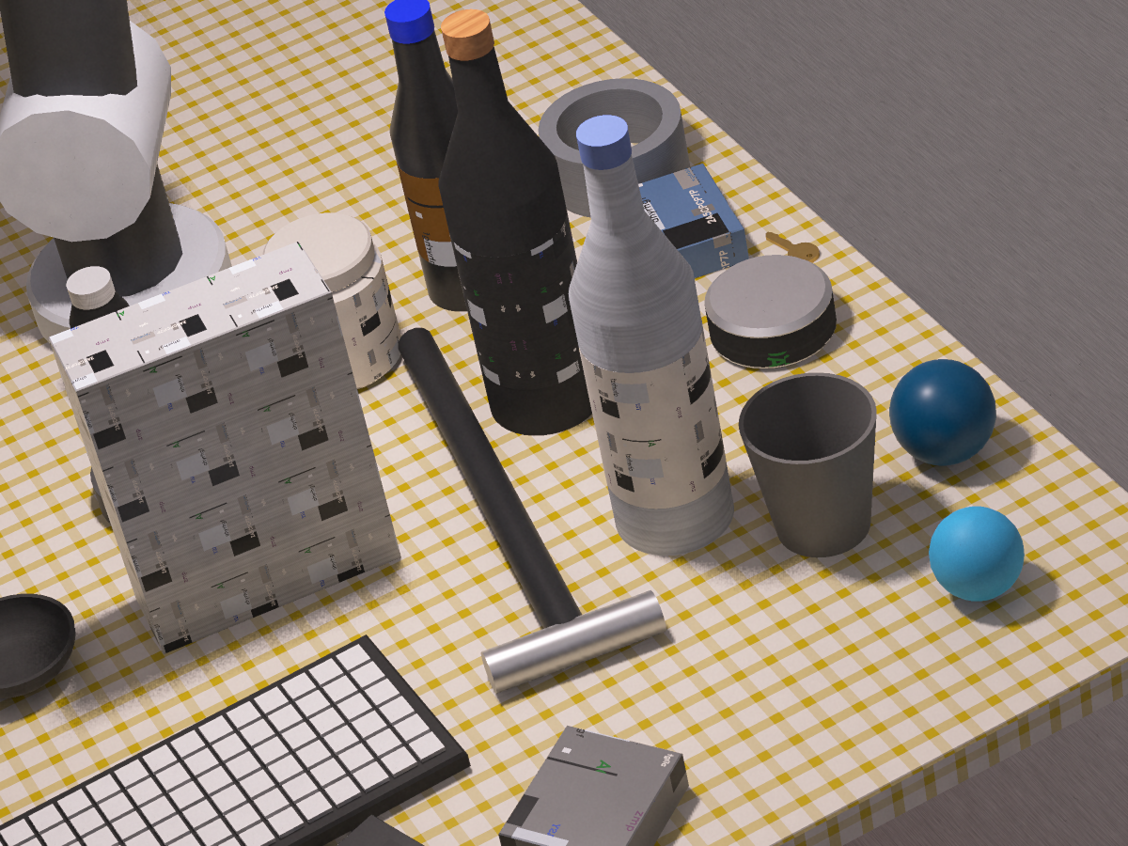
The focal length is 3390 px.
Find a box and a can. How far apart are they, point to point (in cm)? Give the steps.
Box: at (228, 445), depth: about 204.7 cm
Can: at (770, 311), depth: about 222.4 cm
Difference in the image plane: about 34.9 cm
Depth difference = 222.4 - 204.7 = 17.7 cm
Straight-line distance = sqrt(difference in the image plane^2 + depth difference^2) = sqrt(34.9^2 + 17.7^2) = 39.1 cm
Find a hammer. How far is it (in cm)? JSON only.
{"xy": [522, 543], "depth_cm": 210.6}
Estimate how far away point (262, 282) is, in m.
2.030
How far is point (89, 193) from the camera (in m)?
2.271
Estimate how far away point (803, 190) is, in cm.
376.3
